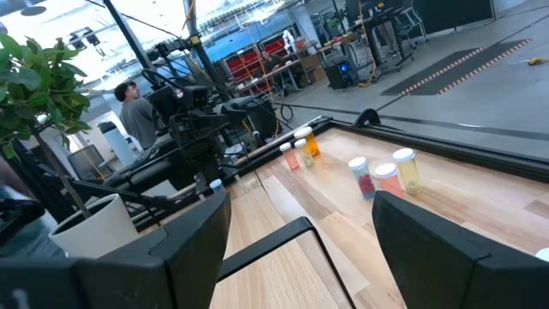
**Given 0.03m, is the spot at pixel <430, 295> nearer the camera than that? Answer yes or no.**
No.

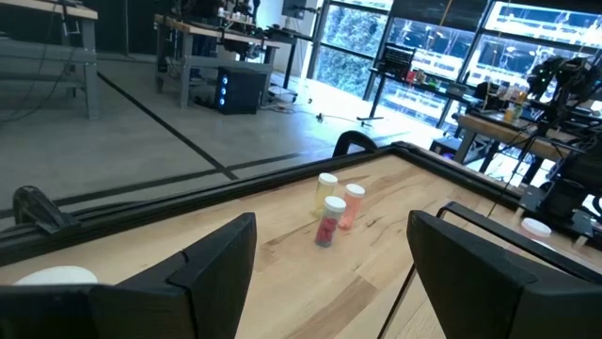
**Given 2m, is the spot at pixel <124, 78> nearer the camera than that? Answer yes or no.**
No.

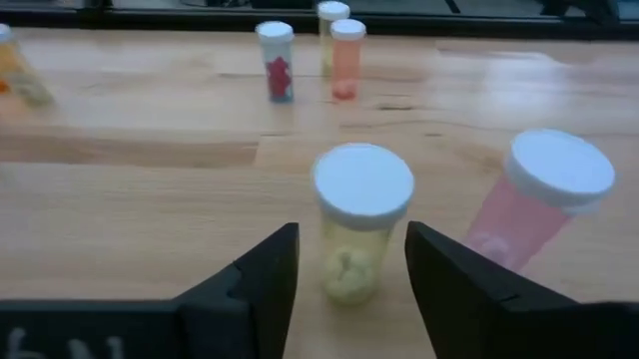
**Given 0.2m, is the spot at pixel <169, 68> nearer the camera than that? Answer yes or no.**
No.

